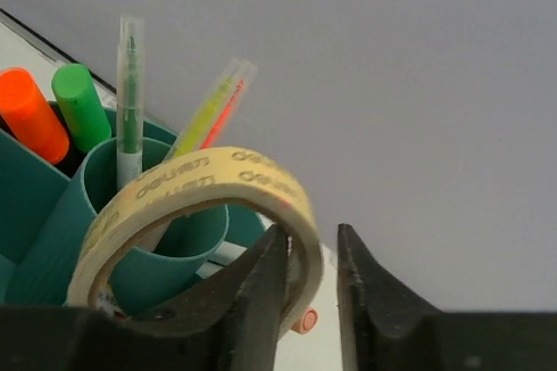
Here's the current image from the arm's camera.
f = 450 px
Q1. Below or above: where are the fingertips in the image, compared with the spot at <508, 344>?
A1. above

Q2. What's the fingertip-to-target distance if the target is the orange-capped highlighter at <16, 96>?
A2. roughly 12.7 cm

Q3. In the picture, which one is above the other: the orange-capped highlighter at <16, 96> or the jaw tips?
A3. the orange-capped highlighter at <16, 96>

